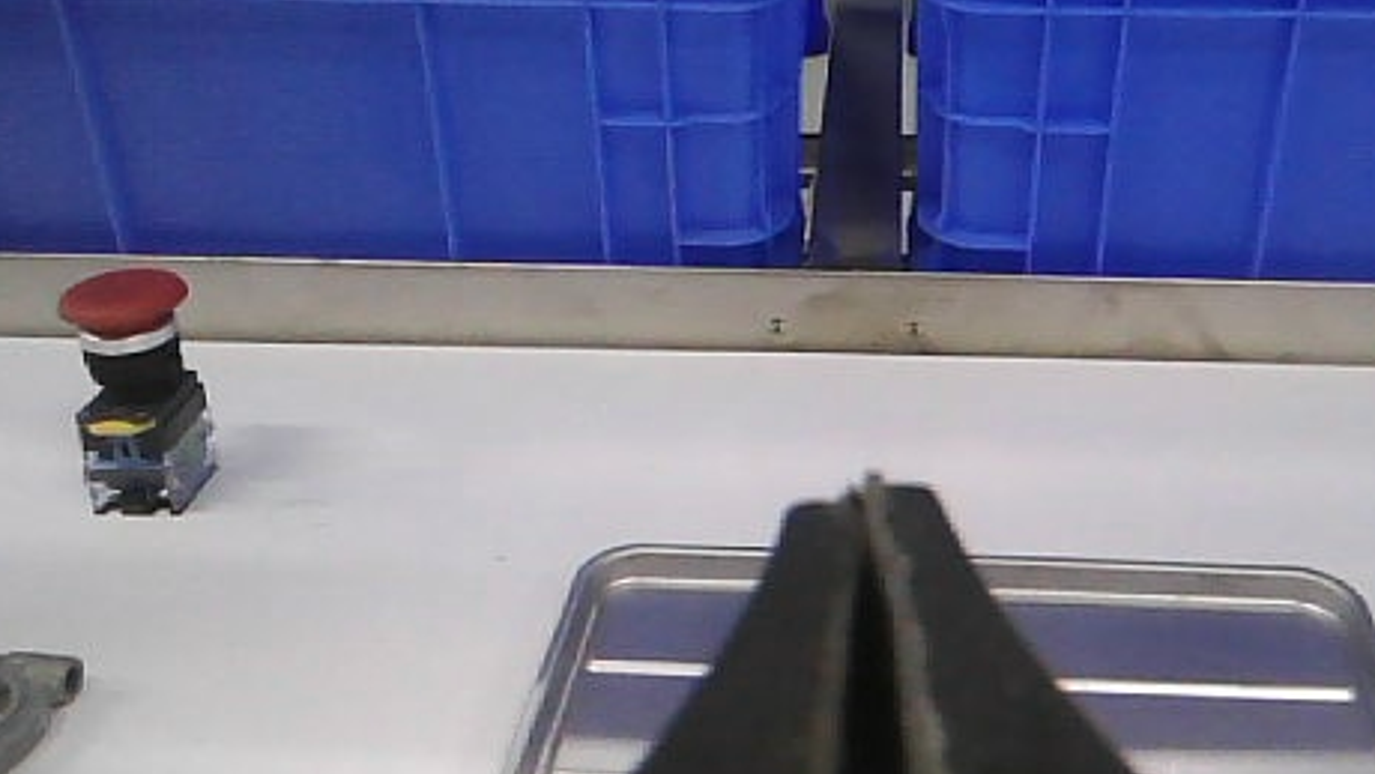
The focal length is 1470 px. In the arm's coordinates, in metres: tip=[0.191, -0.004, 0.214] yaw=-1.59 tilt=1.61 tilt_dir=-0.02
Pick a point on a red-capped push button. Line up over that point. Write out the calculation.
Red-capped push button: at (124, 303)
Going straight down, the gripper lands: below the image
Offset right in the image ~ -0.234 m
Offset up in the image ~ 0.339 m
Image right, in the arm's axes = (cos(yaw), sin(yaw)) = (cos(-1.59), sin(-1.59)) = (-0.019, -1.000)
Image up, in the arm's axes = (-sin(yaw), cos(yaw)) = (1.000, -0.019)
Move = offset right * image right + offset up * image up = -0.234 * (-0.019, -1.000) + 0.339 * (1.000, -0.019) = (0.343, 0.228) m
New position = tip + move = (0.191, -0.004) + (0.343, 0.228) = (0.534, 0.224) m
Length of the move = sqrt(0.343**2 + 0.228**2) = 0.412 m
Already lined up (within 0.02 m)? 0.412 >= 0.02, so no
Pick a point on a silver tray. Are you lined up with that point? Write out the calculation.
Silver tray: at (1247, 691)
Going straight down, the gripper lands: below the image
Offset right in the image ~ 0.110 m
Offset up in the image ~ 0.249 m
Image right, in the arm's axes = (cos(yaw), sin(yaw)) = (cos(-1.59), sin(-1.59)) = (-0.019, -1.000)
Image up, in the arm's axes = (-sin(yaw), cos(yaw)) = (1.000, -0.019)
Move = offset right * image right + offset up * image up = 0.110 * (-0.019, -1.000) + 0.249 * (1.000, -0.019) = (0.247, -0.115) m
New position = tip + move = (0.191, -0.004) + (0.247, -0.115) = (0.438, -0.119) m
Length of the move = sqrt(0.247**2 + (-0.115)**2) = 0.272 m
Lined up (within 0.02 m)? 0.272 >= 0.02, so no
